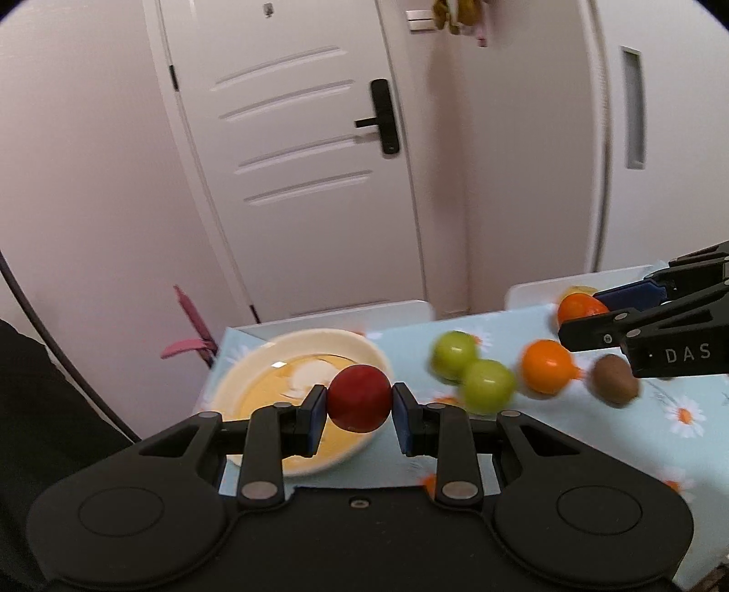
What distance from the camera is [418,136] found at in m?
1.06

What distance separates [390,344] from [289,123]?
38.52 inches

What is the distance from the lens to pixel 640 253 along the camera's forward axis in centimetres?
45.1

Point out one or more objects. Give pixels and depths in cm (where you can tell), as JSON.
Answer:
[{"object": "cream bowl", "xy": [356, 344], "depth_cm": 39.6}, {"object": "daisy-print cloth", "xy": [684, 410]}, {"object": "white door", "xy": [296, 160], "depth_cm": 111.8}, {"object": "red round fruit", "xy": [360, 397], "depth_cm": 14.1}, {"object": "brown kiwi", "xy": [615, 380], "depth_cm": 26.6}, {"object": "orange fruit", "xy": [547, 367], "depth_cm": 29.3}]

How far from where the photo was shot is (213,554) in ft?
0.14

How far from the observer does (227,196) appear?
1186mm

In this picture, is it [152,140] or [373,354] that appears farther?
[152,140]

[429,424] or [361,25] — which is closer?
[429,424]

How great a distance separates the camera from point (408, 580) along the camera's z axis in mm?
39

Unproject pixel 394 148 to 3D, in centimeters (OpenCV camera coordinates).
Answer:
(11.7, -58.2, 108.1)

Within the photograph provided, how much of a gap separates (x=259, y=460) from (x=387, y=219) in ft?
4.11

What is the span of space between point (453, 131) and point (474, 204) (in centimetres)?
28.0

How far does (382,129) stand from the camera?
1.04 meters

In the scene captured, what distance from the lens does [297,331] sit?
445 millimetres

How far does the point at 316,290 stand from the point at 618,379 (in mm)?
1266

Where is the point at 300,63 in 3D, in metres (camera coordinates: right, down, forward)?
(-0.204, -0.854, 0.908)

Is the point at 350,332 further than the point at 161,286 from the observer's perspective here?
No

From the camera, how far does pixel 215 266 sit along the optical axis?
4.291 feet
